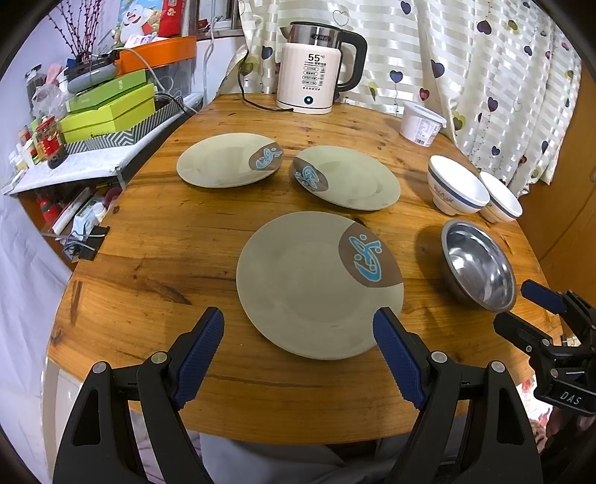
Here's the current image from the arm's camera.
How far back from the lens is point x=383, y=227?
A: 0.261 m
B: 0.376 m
A: 0.261 m
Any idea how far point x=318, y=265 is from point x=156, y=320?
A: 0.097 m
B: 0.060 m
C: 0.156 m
C: 0.156 m
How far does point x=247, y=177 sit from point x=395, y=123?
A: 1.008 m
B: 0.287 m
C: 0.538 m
C: 0.538 m
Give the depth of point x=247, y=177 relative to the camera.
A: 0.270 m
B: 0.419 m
A: 0.270 m
